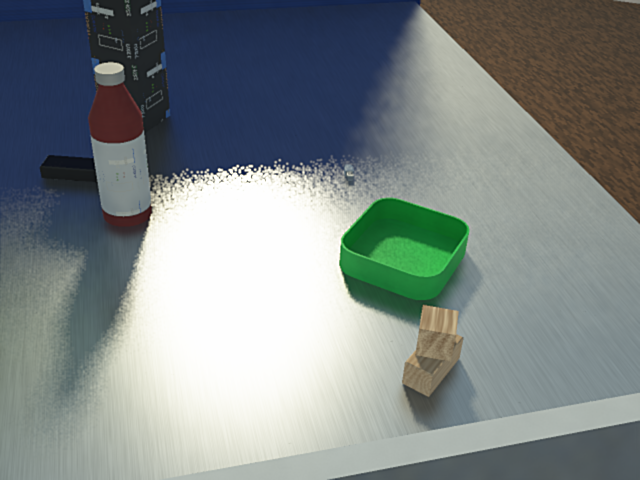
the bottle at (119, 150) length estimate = 19 cm
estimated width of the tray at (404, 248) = 13 cm
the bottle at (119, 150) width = 6 cm
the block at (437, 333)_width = 3 cm
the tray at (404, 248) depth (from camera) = 89 cm
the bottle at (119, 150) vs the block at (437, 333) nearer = the block
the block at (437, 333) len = 5 cm
